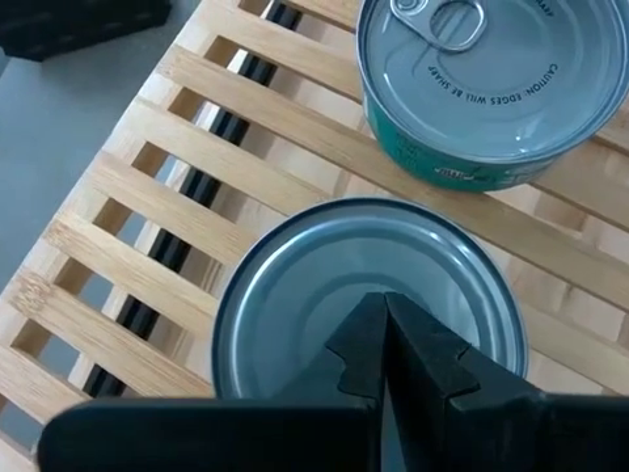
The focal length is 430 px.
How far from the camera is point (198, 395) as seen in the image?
0.494 feet

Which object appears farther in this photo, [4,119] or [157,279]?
[4,119]

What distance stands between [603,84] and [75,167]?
1500 millimetres

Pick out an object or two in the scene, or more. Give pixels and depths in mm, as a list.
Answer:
- silvery can [307,289]: 119 mm
- teal-sided can [495,85]: 125 mm

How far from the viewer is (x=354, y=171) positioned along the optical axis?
0.16 metres

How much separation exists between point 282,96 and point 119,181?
0.237 feet

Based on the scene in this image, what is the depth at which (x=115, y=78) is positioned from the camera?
1.40 meters

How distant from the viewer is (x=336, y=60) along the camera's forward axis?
0.17 m

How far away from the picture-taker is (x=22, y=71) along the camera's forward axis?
1463mm

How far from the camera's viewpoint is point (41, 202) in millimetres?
1358

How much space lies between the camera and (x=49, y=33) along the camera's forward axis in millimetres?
1350

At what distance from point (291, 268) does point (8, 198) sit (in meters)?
1.57

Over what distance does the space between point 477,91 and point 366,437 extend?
11.8 centimetres

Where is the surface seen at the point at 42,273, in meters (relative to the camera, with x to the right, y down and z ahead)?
(-0.104, 0.014, 0.170)

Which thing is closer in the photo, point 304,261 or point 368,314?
point 368,314

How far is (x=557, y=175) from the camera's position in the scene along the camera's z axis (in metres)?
0.15

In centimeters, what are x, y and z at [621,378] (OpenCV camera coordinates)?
(10.1, 4.7, 13.1)

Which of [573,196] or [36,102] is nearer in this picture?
[573,196]
